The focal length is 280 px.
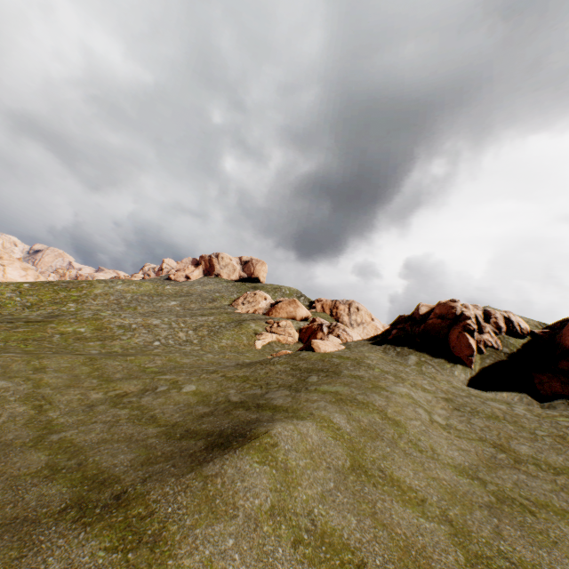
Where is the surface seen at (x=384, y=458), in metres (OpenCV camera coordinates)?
(3.21, 5.58, 9.14)

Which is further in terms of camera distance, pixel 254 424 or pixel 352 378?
pixel 352 378

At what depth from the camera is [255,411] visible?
11914mm

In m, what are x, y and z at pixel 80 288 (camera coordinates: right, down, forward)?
(-45.34, 0.89, 63.22)

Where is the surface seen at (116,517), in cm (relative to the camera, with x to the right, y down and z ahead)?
(-328, 457, 557)

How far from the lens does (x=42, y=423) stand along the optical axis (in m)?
11.9

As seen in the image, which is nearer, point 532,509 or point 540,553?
point 540,553

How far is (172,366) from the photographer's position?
22969 mm

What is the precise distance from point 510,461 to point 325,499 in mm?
8123

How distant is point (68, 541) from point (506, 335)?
29.2 meters

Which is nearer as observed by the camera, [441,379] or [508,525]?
[508,525]

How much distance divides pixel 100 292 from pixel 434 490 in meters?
72.2

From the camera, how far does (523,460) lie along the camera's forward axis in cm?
1049

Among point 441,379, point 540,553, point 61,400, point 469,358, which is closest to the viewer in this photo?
point 540,553

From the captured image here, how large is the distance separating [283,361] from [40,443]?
14.2m

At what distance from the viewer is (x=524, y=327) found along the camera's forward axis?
2373cm

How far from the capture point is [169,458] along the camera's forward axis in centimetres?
808

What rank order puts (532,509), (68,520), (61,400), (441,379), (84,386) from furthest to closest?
(441,379) → (84,386) → (61,400) → (532,509) → (68,520)

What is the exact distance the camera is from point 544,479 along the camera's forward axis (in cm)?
940

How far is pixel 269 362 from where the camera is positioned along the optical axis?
70.8 ft

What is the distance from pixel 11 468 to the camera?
819 cm

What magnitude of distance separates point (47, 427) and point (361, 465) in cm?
1229

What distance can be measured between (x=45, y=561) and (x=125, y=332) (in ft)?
120
